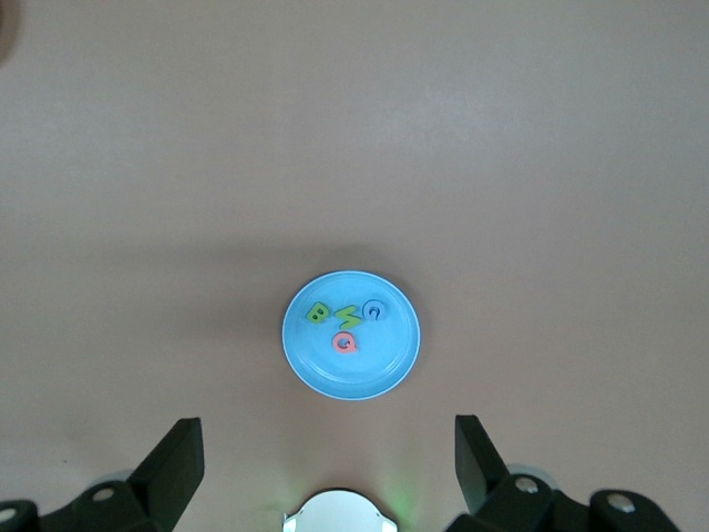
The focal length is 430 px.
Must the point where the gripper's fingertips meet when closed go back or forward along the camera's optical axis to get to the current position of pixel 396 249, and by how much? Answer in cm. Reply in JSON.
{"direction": "forward", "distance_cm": 44.6}

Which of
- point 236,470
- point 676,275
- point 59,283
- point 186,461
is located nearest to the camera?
point 186,461

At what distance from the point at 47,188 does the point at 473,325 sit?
25.54 inches

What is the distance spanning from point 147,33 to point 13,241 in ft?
1.189

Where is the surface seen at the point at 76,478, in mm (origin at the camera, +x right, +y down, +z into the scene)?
(-468, 352, 710)

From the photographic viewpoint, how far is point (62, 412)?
68.4 cm

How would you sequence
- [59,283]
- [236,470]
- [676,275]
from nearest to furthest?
[676,275]
[59,283]
[236,470]

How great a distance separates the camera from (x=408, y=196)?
1.947 ft

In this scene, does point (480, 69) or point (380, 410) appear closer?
point (480, 69)

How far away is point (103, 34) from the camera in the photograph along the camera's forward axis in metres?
0.565

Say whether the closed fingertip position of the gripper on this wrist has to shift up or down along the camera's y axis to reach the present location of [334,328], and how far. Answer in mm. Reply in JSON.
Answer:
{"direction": "down", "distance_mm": 30}

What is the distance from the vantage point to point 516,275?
610mm

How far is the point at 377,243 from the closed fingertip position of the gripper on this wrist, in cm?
45.7

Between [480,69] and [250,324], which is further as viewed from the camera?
[250,324]

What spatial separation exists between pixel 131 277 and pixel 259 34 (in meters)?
0.389

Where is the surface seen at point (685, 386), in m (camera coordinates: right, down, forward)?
(0.491, 0.177, 0.635)

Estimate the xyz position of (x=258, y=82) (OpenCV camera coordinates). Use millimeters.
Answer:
(-131, -247, 570)

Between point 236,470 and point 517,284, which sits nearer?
point 517,284

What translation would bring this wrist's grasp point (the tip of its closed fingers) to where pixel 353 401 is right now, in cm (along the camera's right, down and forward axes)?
(0.6, 14.7, 49.8)

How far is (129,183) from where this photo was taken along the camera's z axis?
0.606m

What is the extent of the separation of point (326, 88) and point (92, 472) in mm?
717

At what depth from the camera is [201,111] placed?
0.581m

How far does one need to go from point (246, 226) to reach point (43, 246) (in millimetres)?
308

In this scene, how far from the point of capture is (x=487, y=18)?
0.542 meters

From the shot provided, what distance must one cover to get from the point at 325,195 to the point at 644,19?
1.515ft

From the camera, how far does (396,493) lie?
2.276 ft

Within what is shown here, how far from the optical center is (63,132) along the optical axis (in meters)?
0.594
